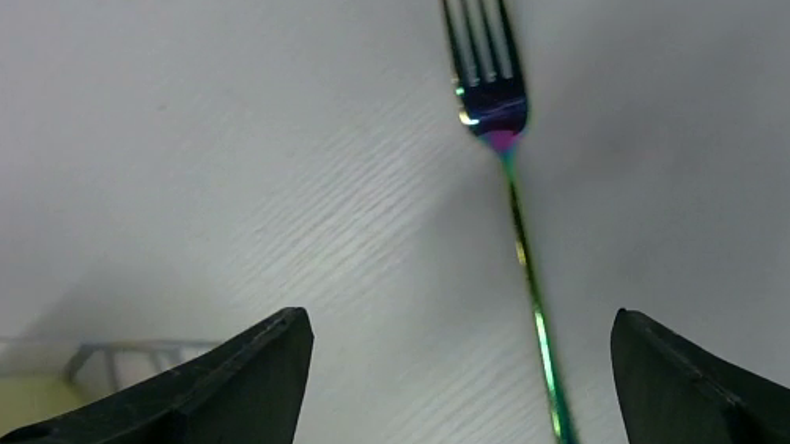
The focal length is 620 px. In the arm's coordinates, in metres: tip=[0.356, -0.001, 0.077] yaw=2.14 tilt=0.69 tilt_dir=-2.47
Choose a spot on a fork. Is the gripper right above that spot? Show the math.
Fork: at (524, 249)
Going straight down, the gripper lands at: (479, 257)
Error right in the image: about 0.016 m
Error up in the image: about 0.003 m
Image right, in the arm's axes = (cos(yaw), sin(yaw)) = (cos(2.14), sin(2.14)) = (-0.539, 0.842)
Image up, in the arm's axes = (-sin(yaw), cos(yaw)) = (-0.842, -0.539)
Move = error right * image right + error up * image up = 0.016 * (-0.539, 0.842) + 0.003 * (-0.842, -0.539) = (-0.011, 0.012) m
Target = tip + move = (0.356, -0.001) + (-0.011, 0.012) = (0.345, 0.011) m
Length of the move = sqrt((-0.011)^2 + 0.012^2) = 0.016 m
Lined up (within 0.02 m)? 0.016 < 0.02, so yes
